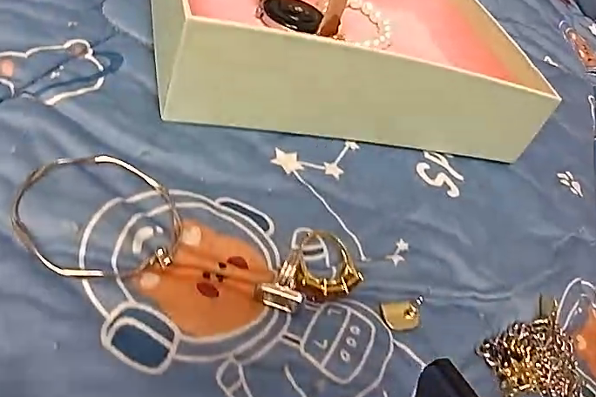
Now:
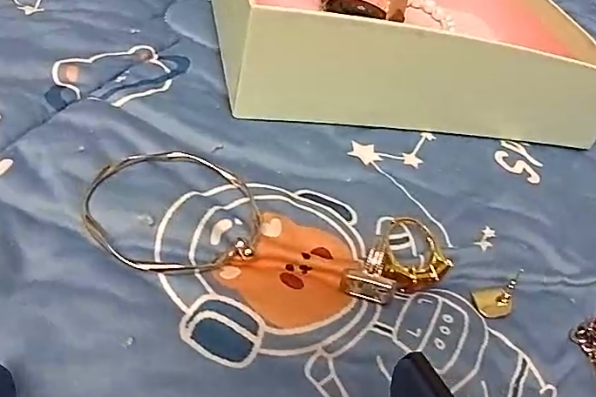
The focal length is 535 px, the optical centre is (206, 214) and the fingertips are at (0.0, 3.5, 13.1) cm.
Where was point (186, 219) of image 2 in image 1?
[110, 226]
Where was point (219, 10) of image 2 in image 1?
[156, 7]
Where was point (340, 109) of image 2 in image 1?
[266, 116]
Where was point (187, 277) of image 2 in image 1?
[109, 283]
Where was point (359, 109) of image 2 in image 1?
[285, 116]
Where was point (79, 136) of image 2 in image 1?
[12, 137]
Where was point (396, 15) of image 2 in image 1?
[332, 22]
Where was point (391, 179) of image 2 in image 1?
[311, 189]
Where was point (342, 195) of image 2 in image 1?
[261, 204]
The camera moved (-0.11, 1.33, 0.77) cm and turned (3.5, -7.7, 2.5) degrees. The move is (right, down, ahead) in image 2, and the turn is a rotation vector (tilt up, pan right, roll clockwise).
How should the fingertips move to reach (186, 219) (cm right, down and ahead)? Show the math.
Match in image 1: (110, 226)
Lens distortion: small
Corrected for the turn = (110, 226) rotated by (-3.5, 7.7, -2.5) degrees = (184, 261)
Parallax in y = 261 - 219 = 42 px
Pixels from centre = 261 - 214 = 47 px
Depth = (focal length × move down - pixels from centre × move ahead) / parallax = (535 × 1.33 - 47 × 0.77) / 42 = (711.55 - 36.19) / 42 = 675.36 / 42 = 16.1 cm
Right of the camera = (x - centre x) × depth / focal length = (186 - 206) × 16.1 / 535 = -0.6 cm
Down from the camera = (y - centre y) × depth / focal length = (219 - 214) × 16.1 / 535 = 0.2 cm
Offset = (right, down, depth) - fingertips = (-0.6, 0.2, 16.1) - (0.0, 3.5, 13.1) = (-0.6, -3.3, 3.0) cm
Would the fingertips close on that exact spot? no
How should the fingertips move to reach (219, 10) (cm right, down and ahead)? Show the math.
Match in image 1: (156, 7)
Lens distortion: large, but it mostly cancels out here
Corrected for the turn = (156, 7) rotated by (-3.5, 7.7, -2.5) degrees = (220, 45)
Parallax in y = 45 - 10 = 35 px
Pixels from centre = 45 - 214 = -169 px
Depth = (focal length × move down - pixels from centre × move ahead) / parallax = (535 × 1.33 - (-169) × 0.77) / 35 = (711.55 - (-130.13)) / 35 = 841.68 / 35 = 24.0 cm
Right of the camera ≈ 0.6 cm
Down from the camera ≈ -9.7 cm
Offset = (right, down, depth) - fingertips = (0.6, -9.7, 24.0) - (0.0, 3.5, 13.1) = (0.6, -13.2, 10.9) cm
Would the fingertips close on that exact spot? no
